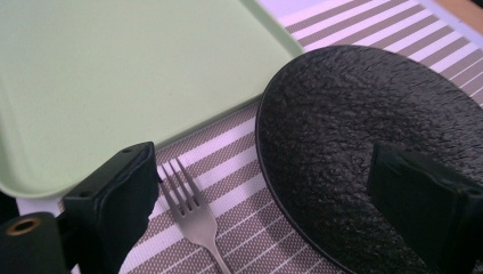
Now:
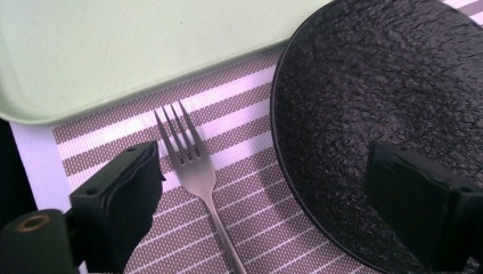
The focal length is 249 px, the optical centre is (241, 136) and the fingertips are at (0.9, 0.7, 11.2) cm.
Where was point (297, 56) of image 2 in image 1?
[273, 105]
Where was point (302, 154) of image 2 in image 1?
[293, 187]
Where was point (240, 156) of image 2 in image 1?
[238, 201]
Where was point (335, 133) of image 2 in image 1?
[320, 164]
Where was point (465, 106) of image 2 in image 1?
[428, 125]
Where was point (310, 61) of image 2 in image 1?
[284, 107]
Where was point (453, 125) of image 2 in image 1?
[424, 142]
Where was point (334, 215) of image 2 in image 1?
[336, 241]
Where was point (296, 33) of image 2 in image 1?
[268, 87]
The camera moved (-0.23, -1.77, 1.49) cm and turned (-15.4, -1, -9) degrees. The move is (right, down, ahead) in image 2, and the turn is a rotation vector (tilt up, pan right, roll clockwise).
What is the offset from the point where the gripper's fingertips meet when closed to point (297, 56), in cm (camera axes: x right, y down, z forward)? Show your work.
Same point in image 1: (273, 105)
Lens distortion: small
With the camera's turn undone = (273, 105) rotated by (15.4, 1, 9) degrees = (290, 39)
Parallax in y = 39 - 56 = -17 px
Pixels from centre = 39 - 136 = -97 px
Depth = (focal length * move down - pixels from centre * move ahead) / parallax = (249 * (-1.77) - (-97) * 1.49) / (-17) = (-440.73 - (-144.53)) / (-17) = -296.2 / (-17) = 17.4 cm
Right of the camera = (x - centre x) * depth / focal length = (297 - 241) * 17.4 / 249 = 3.9 cm
Down from the camera = (y - centre y) * depth / focal length = (56 - 136) * 17.4 / 249 = -5.6 cm
From the fingertips = (right, down, depth) - fingertips = (3.9, -5.6, 17.4) - (0.9, 0.7, 11.2) = (3.0, -6.3, 6.2) cm
Would the fingertips close on that exact spot? no
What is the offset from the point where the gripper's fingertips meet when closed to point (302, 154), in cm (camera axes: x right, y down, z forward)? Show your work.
Same point in image 1: (293, 187)
Lens distortion: small
With the camera's turn undone = (293, 187) rotated by (15.4, 1, 9) degrees = (293, 127)
Parallax in y = 127 - 154 = -27 px
Pixels from centre = 127 - 136 = -9 px
Depth = (focal length * move down - pixels from centre * move ahead) / parallax = (249 * (-1.77) - (-9) * 1.49) / (-27) = (-440.73 - (-13.41)) / (-27) = -427.32 / (-27) = 15.8 cm
Right of the camera = (x - centre x) * depth / focal length = (302 - 241) * 15.8 / 249 = 3.9 cm
Down from the camera = (y - centre y) * depth / focal length = (154 - 136) * 15.8 / 249 = 1.1 cm
From the fingertips = (right, down, depth) - fingertips = (3.9, 1.1, 15.8) - (0.9, 0.7, 11.2) = (3.0, 0.4, 4.6) cm
Would the fingertips close on that exact spot? no
